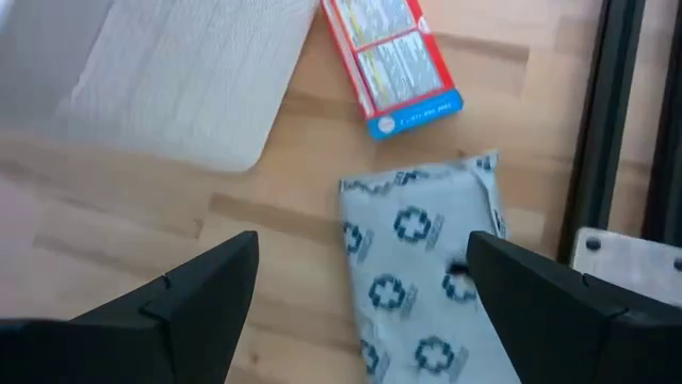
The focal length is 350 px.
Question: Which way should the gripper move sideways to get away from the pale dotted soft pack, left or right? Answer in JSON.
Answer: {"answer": "left"}

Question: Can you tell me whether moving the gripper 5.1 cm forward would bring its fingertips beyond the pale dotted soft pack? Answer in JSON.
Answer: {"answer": false}

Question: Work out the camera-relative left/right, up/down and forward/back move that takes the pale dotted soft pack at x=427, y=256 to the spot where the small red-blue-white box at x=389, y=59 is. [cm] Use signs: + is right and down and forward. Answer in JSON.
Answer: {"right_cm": -1.9, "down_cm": -15.0, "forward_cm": 4.5}

